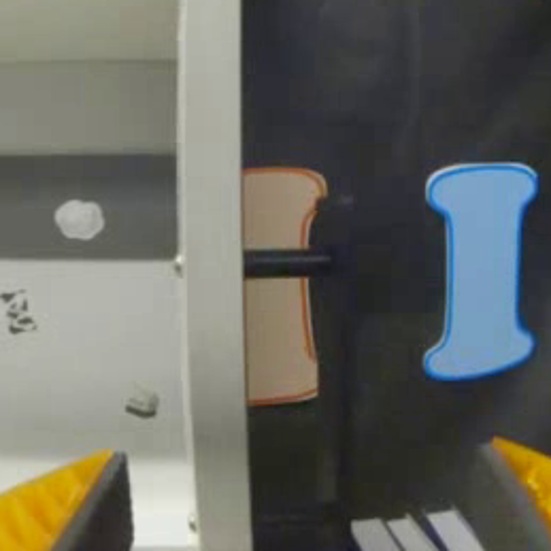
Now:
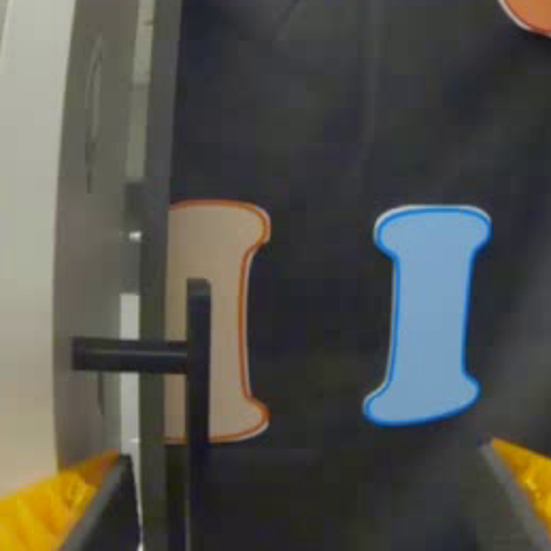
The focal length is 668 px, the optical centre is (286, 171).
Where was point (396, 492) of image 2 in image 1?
[454, 446]
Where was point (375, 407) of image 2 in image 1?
[434, 362]
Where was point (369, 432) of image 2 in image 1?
[429, 387]
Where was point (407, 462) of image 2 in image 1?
[465, 416]
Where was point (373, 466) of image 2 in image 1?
[433, 420]
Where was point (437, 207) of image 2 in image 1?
[484, 165]
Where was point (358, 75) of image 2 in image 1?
[402, 44]
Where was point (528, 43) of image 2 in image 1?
out of view
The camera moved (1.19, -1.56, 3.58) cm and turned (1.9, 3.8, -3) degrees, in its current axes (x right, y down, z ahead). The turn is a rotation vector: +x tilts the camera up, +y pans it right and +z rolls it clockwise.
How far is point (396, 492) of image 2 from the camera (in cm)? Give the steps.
Match in image 1: (454, 446)
Lens distortion: too large to triangulate
Depth by eye ≈ 73.8 cm
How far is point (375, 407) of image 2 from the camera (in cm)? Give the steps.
Match in image 1: (434, 362)
Lens distortion: too large to triangulate
Depth by eye ≈ 73.6 cm
